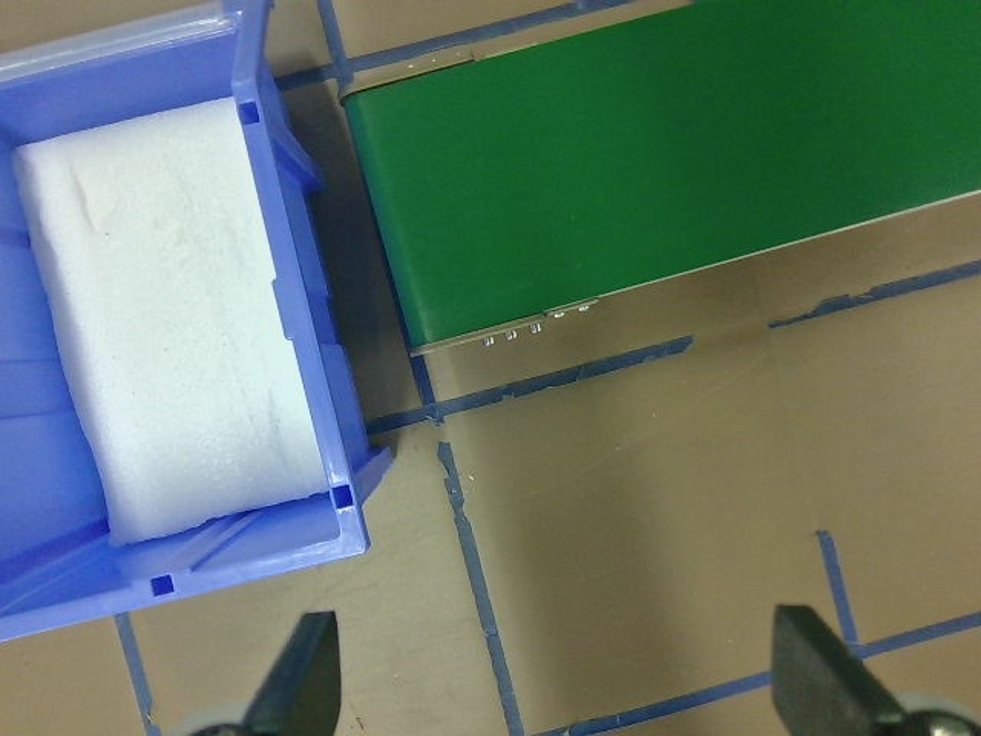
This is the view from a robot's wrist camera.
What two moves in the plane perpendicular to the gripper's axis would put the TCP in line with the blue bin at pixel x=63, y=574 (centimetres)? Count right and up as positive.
(-26, -8)
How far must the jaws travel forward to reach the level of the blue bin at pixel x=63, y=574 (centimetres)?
23
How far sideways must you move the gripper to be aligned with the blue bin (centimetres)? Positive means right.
-26
